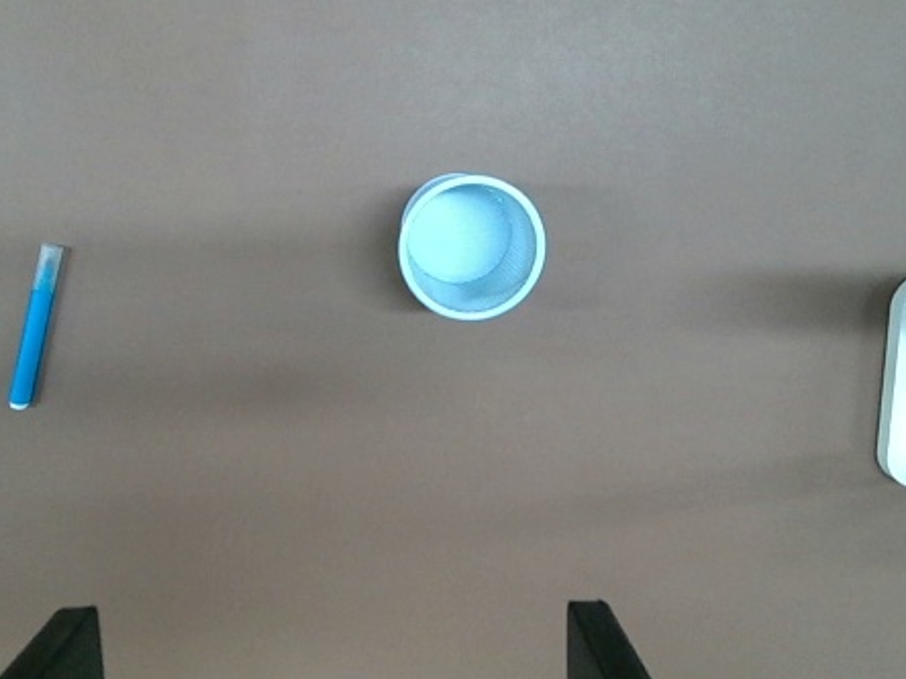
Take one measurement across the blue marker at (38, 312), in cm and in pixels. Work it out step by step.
Real span: about 12.8 cm
Opposite edges: (19, 408), (52, 246)
Apparent span = sqrt((52 - 19)^2 + (408 - 246)^2) = 165 px
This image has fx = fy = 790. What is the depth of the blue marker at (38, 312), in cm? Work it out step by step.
Depth = focal length * real span / apparent span = 790 * 12.8 / 165 = 61.3 cm
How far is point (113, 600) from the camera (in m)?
0.654
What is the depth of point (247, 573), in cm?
64.5
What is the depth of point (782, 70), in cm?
54.4
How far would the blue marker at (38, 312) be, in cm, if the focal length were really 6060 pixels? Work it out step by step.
Depth = focal length * real span / apparent span = 6060 * 12.8 / 165 = 470.1 cm
